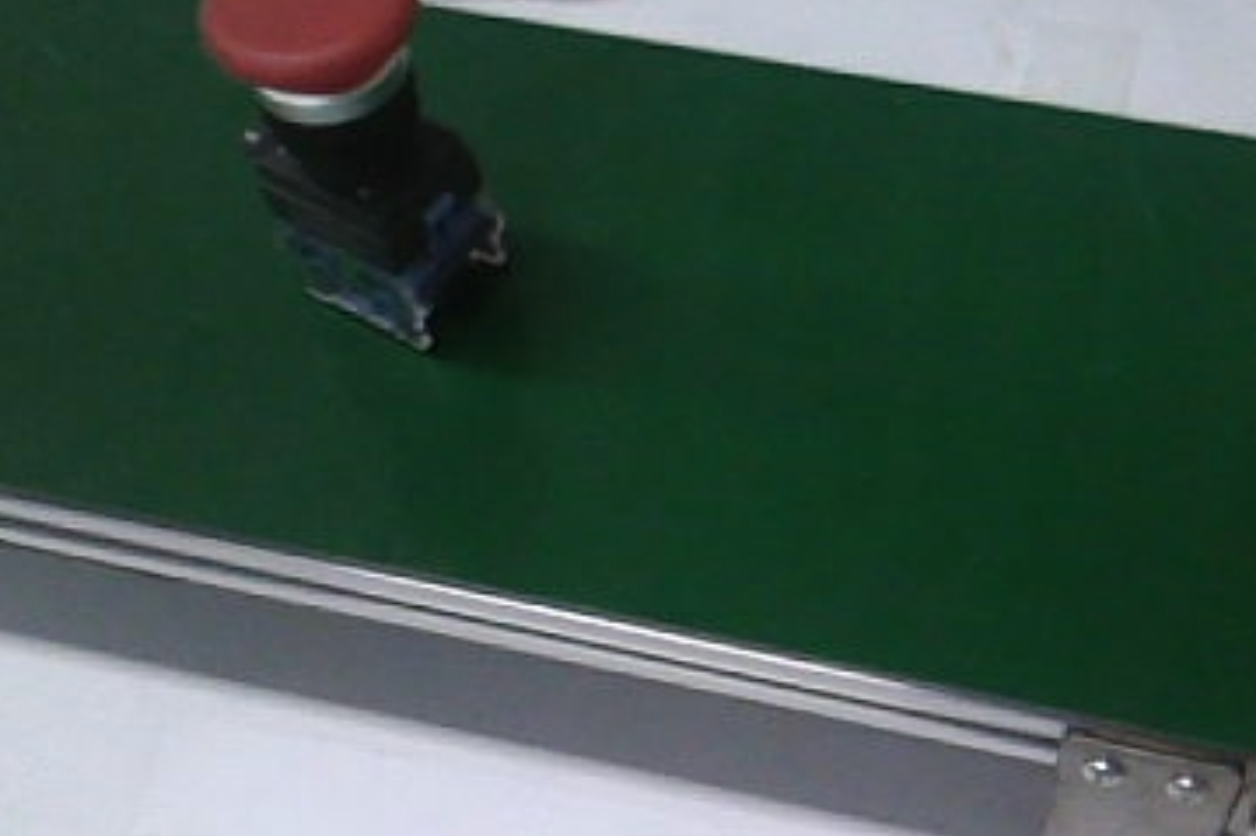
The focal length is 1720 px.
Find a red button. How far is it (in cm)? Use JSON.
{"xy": [309, 12], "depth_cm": 29.8}
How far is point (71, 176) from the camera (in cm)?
38.2
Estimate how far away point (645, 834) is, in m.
0.382
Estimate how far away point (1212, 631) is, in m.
0.323
